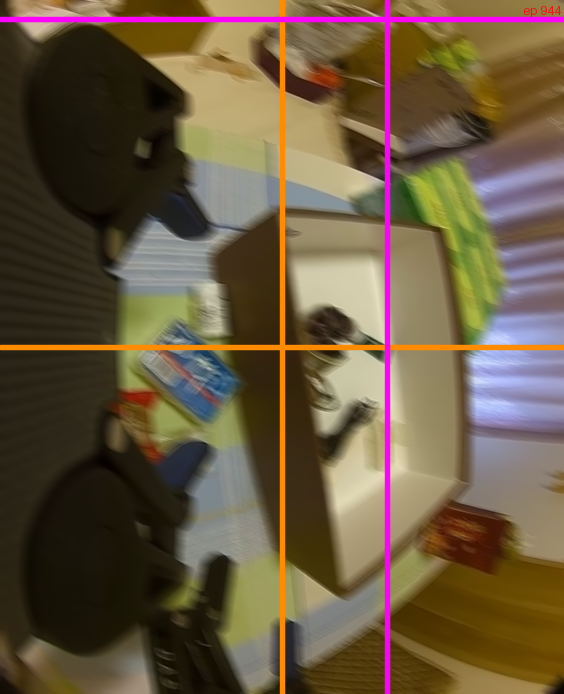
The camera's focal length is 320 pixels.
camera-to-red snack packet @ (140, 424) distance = 0.224 m
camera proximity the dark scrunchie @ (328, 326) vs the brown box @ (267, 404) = the brown box
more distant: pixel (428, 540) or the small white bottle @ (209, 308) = pixel (428, 540)
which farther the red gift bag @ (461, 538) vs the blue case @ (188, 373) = the red gift bag
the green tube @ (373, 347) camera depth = 0.411 m
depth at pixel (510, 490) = 0.765 m
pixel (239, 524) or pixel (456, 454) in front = pixel (239, 524)
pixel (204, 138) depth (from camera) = 0.292 m
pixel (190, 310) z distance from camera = 0.284 m
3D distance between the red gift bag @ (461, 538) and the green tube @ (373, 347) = 0.396 m
